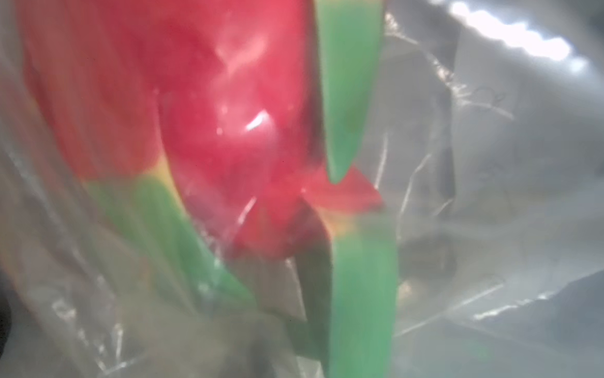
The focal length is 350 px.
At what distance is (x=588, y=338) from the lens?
0.160 metres

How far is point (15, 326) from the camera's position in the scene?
0.141m

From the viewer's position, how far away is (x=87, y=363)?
14.6cm

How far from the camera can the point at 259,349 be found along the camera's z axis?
0.137 m

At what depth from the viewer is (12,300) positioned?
0.460ft

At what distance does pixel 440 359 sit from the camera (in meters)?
0.157

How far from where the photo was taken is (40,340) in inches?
5.63

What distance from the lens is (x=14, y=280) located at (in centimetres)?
14.0

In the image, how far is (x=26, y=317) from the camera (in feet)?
0.464
